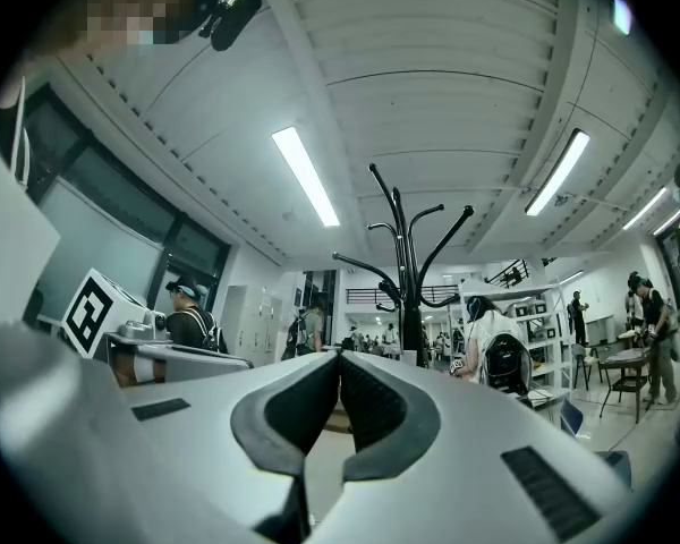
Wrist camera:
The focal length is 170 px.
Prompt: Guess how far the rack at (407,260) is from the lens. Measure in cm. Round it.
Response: Approximately 42 cm.

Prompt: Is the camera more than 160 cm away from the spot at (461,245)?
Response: yes

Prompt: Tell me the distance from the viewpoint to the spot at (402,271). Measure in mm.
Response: 409 mm from the camera.

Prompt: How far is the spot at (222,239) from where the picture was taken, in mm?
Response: 2534 mm.

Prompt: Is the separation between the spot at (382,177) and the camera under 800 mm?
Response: no

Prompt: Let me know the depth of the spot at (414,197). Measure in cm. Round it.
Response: It's 191 cm away.

